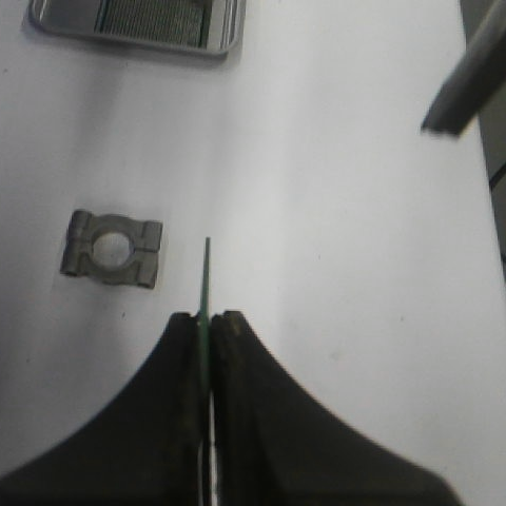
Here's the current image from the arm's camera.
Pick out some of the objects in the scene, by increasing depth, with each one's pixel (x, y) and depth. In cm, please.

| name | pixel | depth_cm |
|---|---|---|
| black plastic part | [275, 445] | 6.5 |
| gray metal bracket | [141, 268] | 29.2 |

